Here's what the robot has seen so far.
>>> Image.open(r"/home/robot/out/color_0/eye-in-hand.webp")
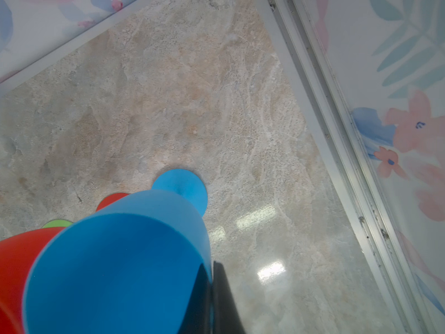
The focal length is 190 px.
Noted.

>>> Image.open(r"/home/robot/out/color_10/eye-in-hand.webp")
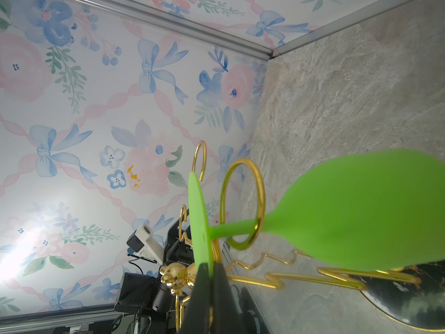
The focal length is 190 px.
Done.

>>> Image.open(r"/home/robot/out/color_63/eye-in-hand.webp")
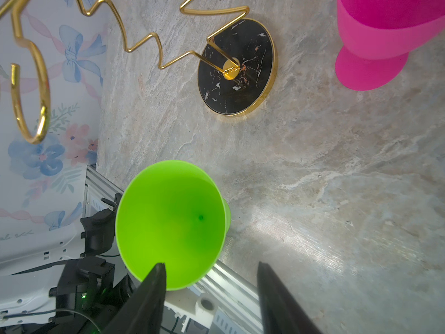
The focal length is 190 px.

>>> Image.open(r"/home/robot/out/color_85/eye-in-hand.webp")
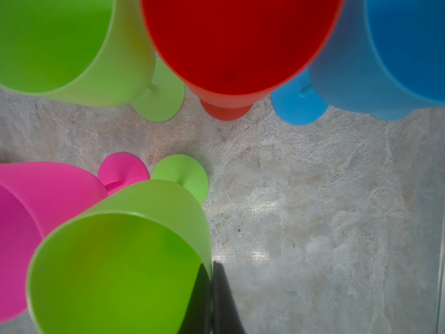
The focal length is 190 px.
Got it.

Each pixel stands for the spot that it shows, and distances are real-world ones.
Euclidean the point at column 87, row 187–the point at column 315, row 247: 28.1 centimetres.
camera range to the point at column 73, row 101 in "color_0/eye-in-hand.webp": 23.1 centimetres.
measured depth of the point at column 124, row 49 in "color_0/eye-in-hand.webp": 22.8 centimetres.
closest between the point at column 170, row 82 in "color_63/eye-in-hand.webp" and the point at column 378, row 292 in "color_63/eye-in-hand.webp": The point at column 378, row 292 in "color_63/eye-in-hand.webp".
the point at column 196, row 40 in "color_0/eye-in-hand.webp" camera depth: 23.0 centimetres.
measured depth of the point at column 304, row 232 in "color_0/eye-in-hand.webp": 25.3 centimetres.
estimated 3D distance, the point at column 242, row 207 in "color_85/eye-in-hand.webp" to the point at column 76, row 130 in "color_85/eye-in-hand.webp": 24.9 centimetres.
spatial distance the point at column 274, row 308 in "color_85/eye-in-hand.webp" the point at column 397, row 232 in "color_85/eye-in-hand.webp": 19.5 centimetres.
